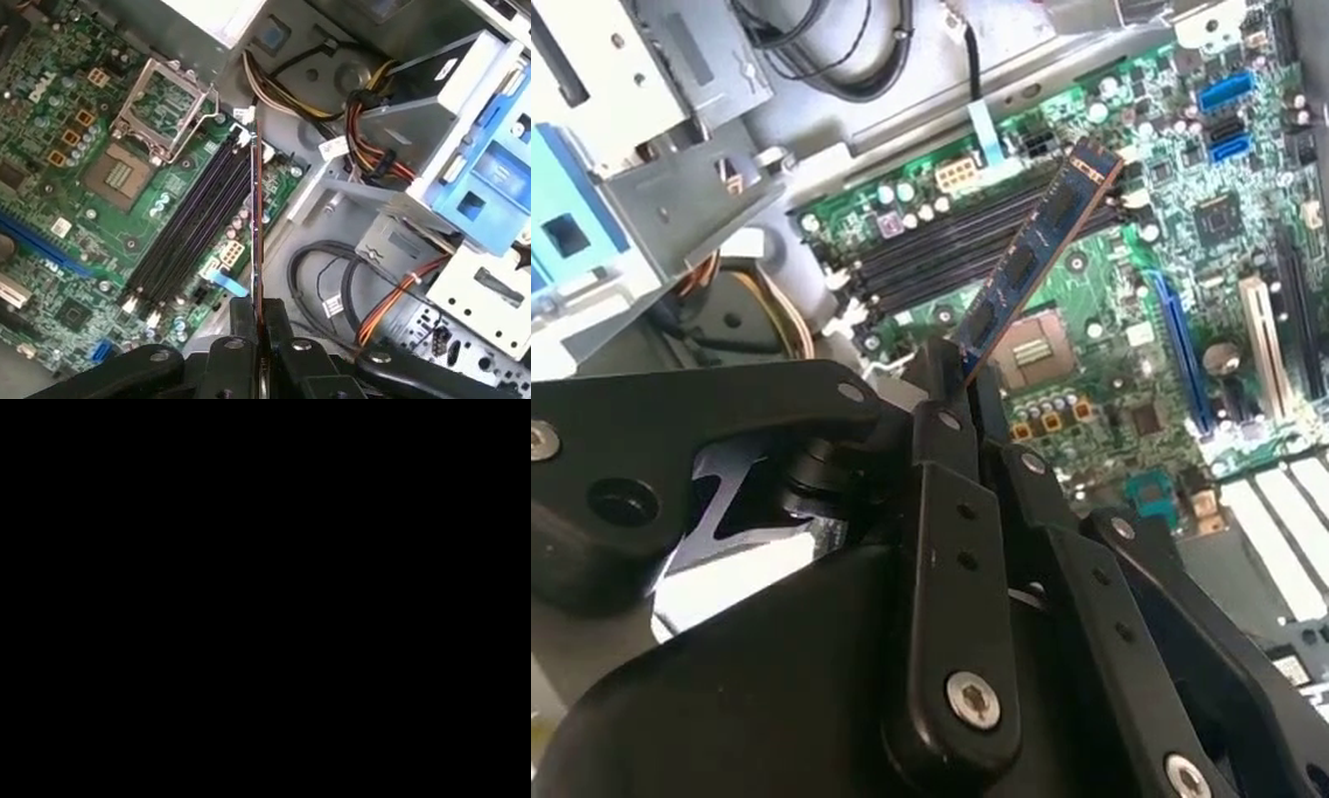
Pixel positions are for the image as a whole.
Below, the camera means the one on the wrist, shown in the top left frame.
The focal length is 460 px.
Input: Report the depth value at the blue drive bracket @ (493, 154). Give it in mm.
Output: 226 millimeters
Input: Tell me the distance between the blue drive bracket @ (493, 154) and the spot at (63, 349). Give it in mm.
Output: 325 millimeters
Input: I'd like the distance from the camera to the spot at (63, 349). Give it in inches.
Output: 13.8 inches
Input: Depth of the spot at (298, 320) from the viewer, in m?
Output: 0.388 meters
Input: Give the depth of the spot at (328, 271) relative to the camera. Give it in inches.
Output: 15.5 inches
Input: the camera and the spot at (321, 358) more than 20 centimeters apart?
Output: no
